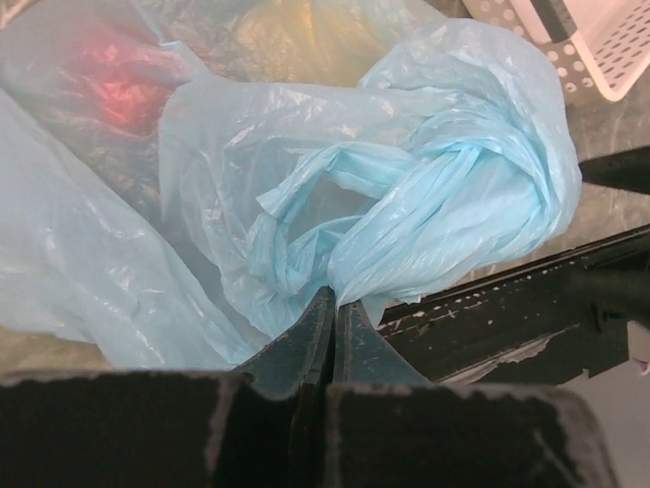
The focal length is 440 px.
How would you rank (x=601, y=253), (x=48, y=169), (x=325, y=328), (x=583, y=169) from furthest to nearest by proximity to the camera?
(x=601, y=253) > (x=48, y=169) > (x=583, y=169) > (x=325, y=328)

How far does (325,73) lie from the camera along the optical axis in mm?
305

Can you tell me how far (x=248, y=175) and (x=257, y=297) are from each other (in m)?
0.050

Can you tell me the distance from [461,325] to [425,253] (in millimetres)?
255

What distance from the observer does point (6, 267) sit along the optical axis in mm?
217

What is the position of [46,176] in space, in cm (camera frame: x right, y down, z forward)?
(-13.1, -3.2, 21.7)

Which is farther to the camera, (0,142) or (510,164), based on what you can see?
(0,142)

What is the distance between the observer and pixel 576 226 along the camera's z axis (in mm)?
413

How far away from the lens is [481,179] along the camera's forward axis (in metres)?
0.140

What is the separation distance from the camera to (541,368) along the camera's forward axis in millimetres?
394

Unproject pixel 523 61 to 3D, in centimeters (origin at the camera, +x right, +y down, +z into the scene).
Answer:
(7.1, -6.5, 15.1)

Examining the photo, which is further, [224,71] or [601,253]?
[601,253]

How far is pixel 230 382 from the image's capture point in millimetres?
36

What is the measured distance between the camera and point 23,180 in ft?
0.705

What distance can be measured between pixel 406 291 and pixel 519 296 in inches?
11.63

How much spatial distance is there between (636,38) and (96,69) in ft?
1.372

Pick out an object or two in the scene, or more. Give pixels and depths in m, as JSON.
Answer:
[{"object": "red fruit", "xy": [127, 76], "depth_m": 0.253}, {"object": "yellow fruit", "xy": [307, 42], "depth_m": 0.303}]

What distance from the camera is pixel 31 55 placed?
0.245 m
